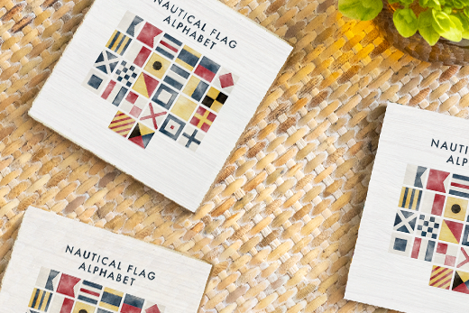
**Can you tell how far the clear glass vase is from the camera?**
It's about 26.0 inches away.

**Range to the nautical flag alphabet coaster at (160, 80)?**
Its depth is about 26.5 inches.

**How far into the scene is point (405, 278), counting from the camera?**
Somewhere near 26.2 inches.

**I'd like to know the distance between the clear glass vase at (437, 49) and the nautical flag alphabet coaster at (160, 80).**
Around 5.9 inches, point to point.

**What is the true 3D distance from point (70, 123) to point (405, 278)?**
Around 7.8 inches.

**Give an estimate of the distance between point (261, 159) and point (18, 101).**
approx 5.4 inches

**At what distance from the camera does point (18, 101) appear?**
It's 26.8 inches away.

